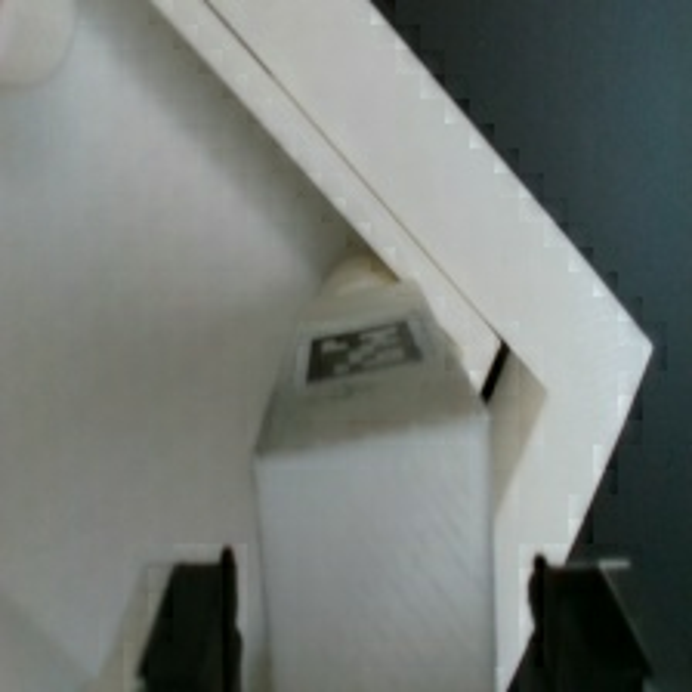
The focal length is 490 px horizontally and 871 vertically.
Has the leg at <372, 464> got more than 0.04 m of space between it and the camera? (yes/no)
Yes
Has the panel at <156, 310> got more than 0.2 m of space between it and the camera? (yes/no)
No
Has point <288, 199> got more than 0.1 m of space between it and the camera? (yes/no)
Yes
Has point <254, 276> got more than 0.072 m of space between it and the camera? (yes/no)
Yes
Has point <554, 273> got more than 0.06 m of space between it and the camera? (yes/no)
Yes
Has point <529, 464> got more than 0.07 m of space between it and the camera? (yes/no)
Yes
